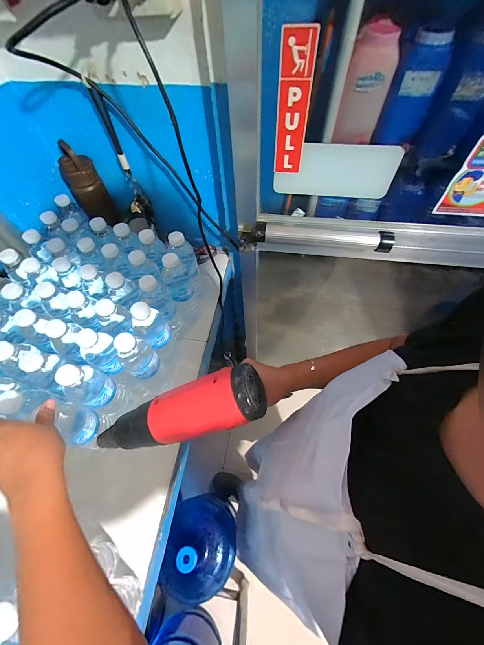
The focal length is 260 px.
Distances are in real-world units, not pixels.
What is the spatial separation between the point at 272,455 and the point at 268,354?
1.246 meters

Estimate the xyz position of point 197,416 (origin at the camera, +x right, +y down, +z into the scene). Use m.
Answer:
(-0.055, 0.115, 0.320)

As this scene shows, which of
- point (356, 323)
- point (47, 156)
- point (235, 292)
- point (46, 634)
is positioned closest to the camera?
point (46, 634)

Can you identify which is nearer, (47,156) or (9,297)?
(9,297)

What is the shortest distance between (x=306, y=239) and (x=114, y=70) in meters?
0.471

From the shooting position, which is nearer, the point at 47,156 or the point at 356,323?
the point at 47,156

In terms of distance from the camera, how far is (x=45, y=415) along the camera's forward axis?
341 millimetres

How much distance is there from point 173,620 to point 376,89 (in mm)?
2181

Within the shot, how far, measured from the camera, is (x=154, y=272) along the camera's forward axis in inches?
21.98

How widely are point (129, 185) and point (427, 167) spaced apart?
1.402m

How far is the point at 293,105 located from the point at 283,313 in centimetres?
132.3

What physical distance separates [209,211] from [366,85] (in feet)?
3.226

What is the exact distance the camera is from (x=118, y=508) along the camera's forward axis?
0.479 metres

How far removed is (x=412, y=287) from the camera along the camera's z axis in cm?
177.6

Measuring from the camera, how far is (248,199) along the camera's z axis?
1.164 metres

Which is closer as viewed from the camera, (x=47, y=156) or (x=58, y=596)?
(x=58, y=596)

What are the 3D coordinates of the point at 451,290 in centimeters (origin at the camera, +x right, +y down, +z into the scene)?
(136.8, -20.7, 171.1)

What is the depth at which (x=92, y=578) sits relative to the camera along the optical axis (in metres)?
0.225

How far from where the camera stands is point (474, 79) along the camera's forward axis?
105.3 cm

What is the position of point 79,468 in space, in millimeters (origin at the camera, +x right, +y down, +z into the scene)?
(-319, 286, 513)

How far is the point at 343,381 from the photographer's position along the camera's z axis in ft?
1.067

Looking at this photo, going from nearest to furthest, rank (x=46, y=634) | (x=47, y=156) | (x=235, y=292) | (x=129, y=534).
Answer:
(x=46, y=634) → (x=129, y=534) → (x=47, y=156) → (x=235, y=292)

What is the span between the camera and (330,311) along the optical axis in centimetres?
174.4
